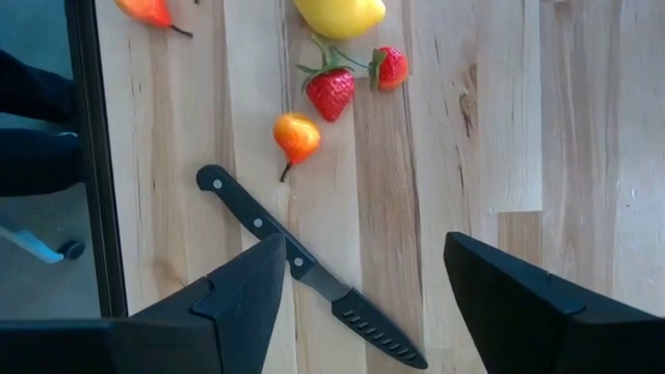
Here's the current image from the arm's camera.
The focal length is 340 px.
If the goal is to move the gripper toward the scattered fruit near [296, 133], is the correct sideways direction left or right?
left
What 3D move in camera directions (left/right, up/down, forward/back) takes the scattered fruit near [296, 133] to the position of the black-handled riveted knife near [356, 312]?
right by 4.0 cm / down by 12.4 cm / forward by 2.7 cm
